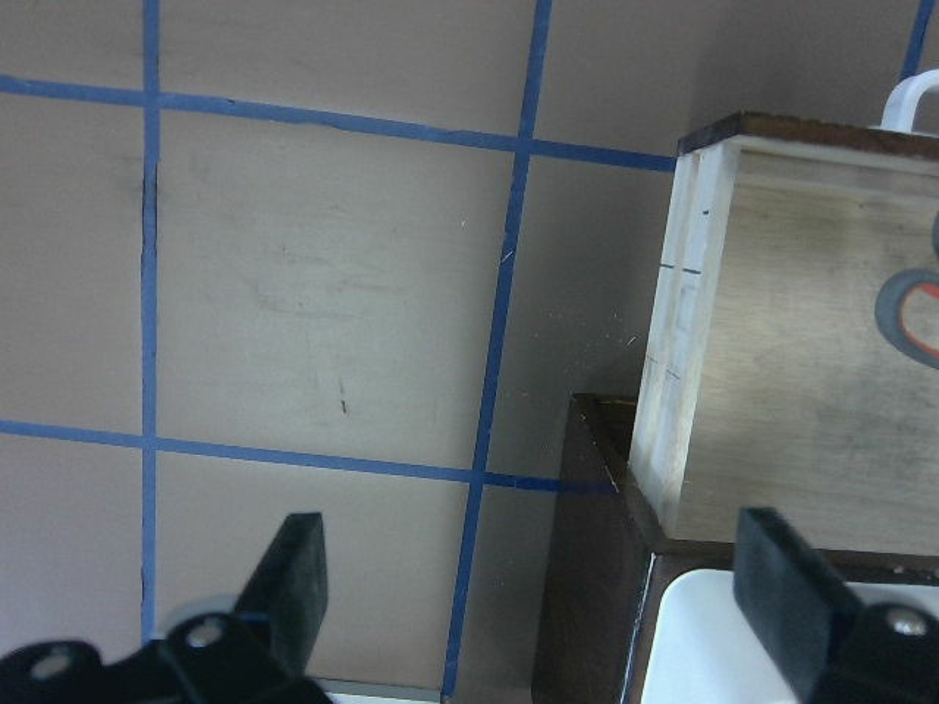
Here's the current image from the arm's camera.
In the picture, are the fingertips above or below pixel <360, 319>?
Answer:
Below.
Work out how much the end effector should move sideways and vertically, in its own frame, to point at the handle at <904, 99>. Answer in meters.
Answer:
Right: 0.171 meters / up: 0.117 meters.
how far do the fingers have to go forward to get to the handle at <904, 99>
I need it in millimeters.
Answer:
173 millimeters.
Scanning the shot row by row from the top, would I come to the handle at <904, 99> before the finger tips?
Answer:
Yes.
